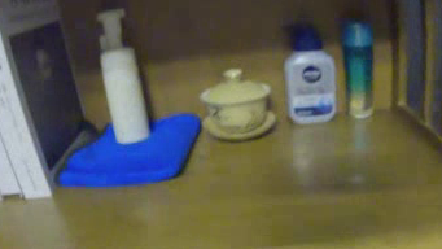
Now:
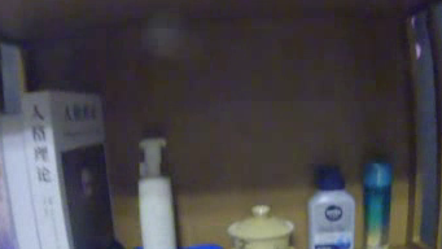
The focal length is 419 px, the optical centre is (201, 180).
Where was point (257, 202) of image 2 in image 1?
[229, 66]
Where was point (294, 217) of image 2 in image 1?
[270, 79]
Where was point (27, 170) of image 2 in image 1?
out of view
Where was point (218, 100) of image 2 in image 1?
out of view
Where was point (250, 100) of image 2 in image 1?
out of view
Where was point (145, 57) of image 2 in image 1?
out of view
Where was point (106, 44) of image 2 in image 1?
out of view
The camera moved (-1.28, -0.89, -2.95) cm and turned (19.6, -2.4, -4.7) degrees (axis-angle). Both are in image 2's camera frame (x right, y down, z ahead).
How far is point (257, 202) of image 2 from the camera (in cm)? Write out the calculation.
In image 1: (229, 66)
Lens distortion: too large to triangulate
Depth by eye ≈ 56.9 cm
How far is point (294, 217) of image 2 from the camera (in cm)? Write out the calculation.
In image 1: (270, 79)
Lens distortion: too large to triangulate
Depth by eye ≈ 56.6 cm
